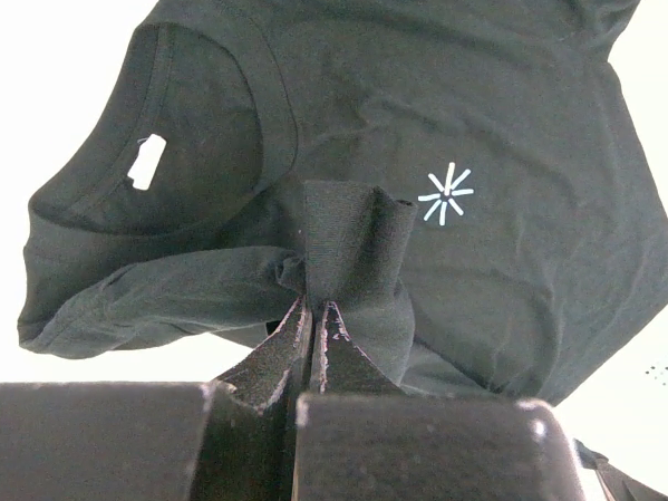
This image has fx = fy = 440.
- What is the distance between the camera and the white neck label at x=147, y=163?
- around 26.3 centimeters
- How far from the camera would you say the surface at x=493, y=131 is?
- around 34.2 centimeters
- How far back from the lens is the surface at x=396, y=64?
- around 28.4 centimeters
